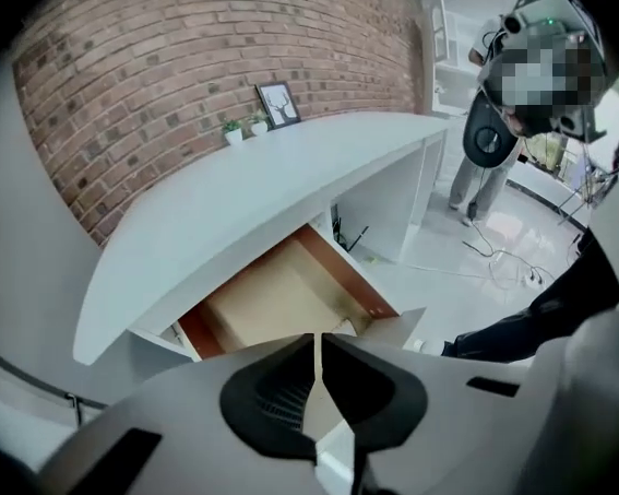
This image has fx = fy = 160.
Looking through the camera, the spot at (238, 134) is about 0.52 metres away.
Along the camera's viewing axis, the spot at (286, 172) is 0.20 metres out.
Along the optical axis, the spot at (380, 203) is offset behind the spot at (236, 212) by 0.66 metres.
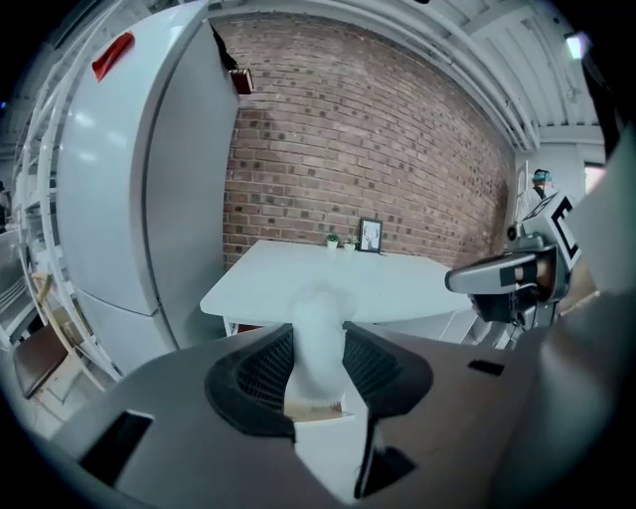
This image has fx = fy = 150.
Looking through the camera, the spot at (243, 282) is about 0.39 metres away.
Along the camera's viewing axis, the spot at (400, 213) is 0.93 metres out.
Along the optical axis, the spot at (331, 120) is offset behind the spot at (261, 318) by 0.40 metres.
